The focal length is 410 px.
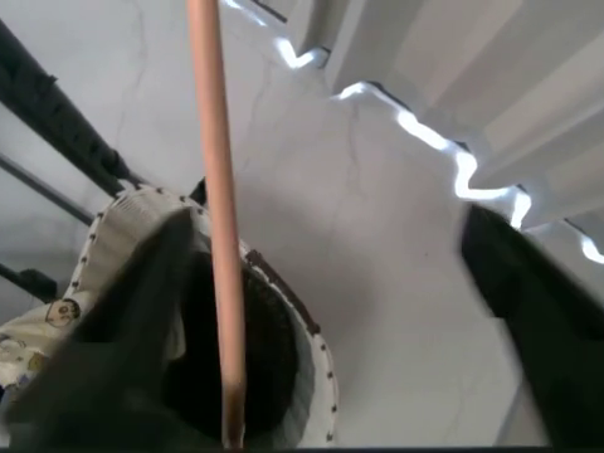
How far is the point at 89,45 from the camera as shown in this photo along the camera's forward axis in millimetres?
1092

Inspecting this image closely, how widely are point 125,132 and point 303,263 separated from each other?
58.0cm

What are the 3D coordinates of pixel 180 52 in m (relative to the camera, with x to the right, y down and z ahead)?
(-0.338, -0.484, 1.123)

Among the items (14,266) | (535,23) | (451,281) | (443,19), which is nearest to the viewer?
(535,23)

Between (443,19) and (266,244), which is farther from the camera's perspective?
(266,244)

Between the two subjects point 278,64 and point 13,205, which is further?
point 278,64

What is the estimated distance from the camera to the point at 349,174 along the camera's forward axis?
1.125m

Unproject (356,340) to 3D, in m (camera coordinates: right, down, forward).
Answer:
(0.141, 0.296, 1.057)

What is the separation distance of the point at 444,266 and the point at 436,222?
0.405ft

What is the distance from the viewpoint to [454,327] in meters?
1.089

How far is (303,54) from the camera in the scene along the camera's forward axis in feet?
3.793

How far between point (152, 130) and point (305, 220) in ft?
1.538

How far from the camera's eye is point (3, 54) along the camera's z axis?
0.298 metres

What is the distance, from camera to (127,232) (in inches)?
25.45

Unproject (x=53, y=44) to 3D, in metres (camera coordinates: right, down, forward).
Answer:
(-0.670, -0.490, 1.079)

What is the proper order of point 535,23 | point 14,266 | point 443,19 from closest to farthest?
point 535,23 → point 443,19 → point 14,266

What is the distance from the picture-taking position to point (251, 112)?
1.119 meters

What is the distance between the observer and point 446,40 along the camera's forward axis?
87.5cm

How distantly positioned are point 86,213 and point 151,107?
32.6cm

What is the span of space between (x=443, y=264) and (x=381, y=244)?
0.181 m

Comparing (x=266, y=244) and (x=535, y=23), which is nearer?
(x=535, y=23)

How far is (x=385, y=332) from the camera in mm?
1066

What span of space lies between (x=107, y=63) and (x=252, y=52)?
1.291ft
